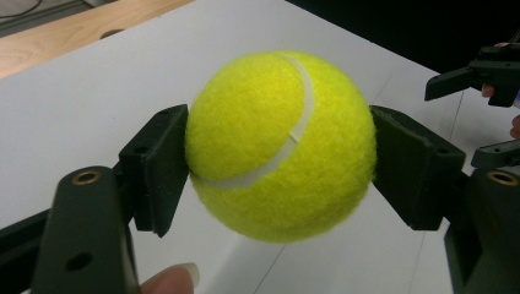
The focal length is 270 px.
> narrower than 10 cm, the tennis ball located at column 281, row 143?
yep
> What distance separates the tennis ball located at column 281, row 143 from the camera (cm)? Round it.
about 8 cm
